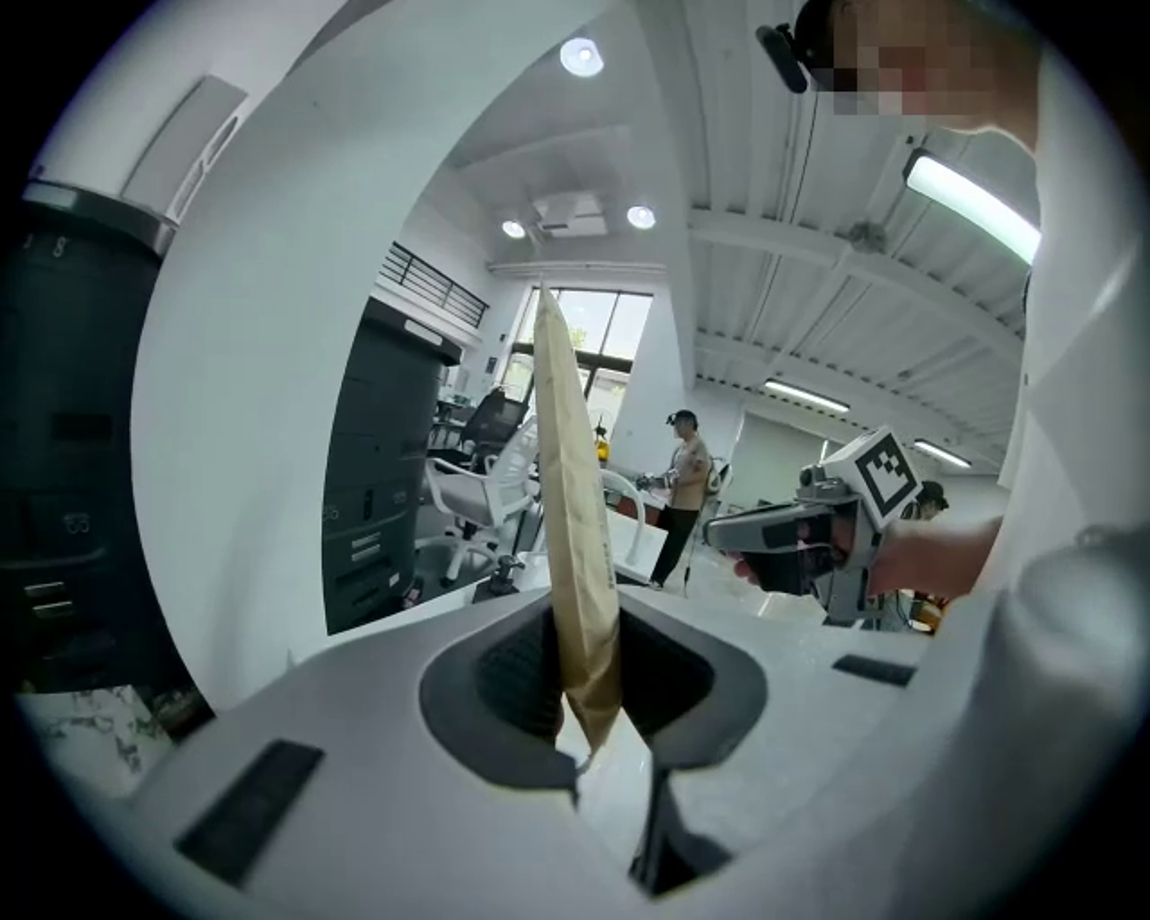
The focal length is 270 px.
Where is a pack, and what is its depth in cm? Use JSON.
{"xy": [572, 523], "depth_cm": 8.7}
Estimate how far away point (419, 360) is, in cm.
63.5
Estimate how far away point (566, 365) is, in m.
0.114
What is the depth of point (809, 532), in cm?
17.4
